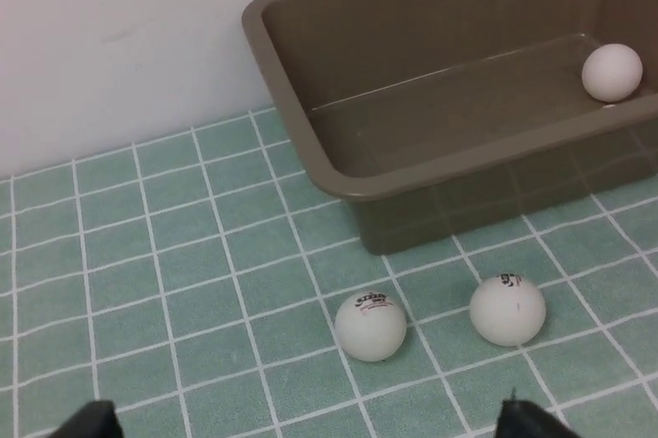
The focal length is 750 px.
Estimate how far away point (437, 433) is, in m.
0.401
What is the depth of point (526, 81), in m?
0.584
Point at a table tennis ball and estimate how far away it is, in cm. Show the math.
Location: (509, 300)
Edge pixels: (474, 292), (540, 327)
Size in pixels = √((540 − 474)² + (327 − 292)²) = 75 px
Real size ≈ 3.9 cm
Distance = focal length × real size ÷ size in pixels = 750 × 3.9 ÷ 75 = 39.0 cm
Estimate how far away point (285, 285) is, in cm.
48.3
